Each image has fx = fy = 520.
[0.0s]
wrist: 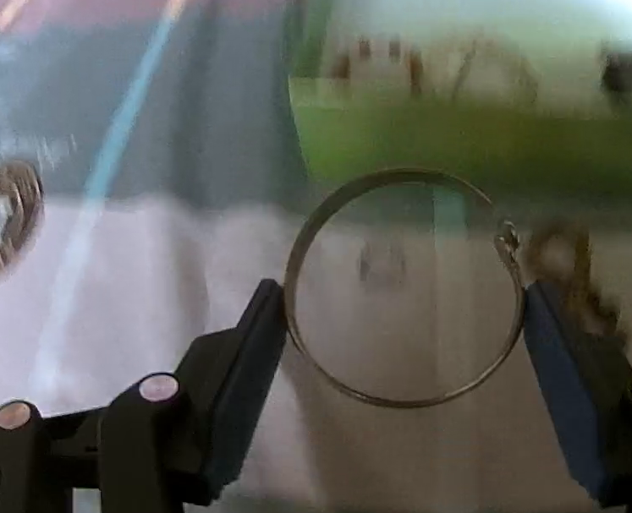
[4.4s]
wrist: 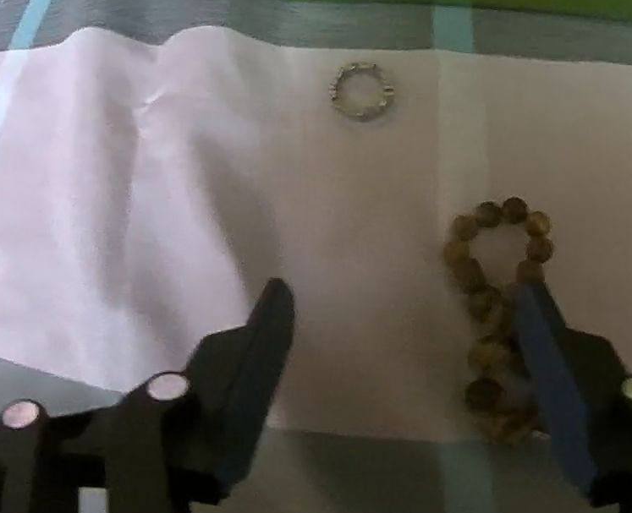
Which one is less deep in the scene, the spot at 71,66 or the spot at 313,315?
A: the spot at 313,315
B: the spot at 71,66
A
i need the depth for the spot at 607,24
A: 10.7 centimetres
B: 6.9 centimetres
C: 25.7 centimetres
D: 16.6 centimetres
D
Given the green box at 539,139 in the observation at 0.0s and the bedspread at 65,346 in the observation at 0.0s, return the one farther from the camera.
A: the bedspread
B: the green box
A
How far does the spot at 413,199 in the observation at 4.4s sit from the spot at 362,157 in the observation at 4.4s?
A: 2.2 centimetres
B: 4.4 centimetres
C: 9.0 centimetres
A
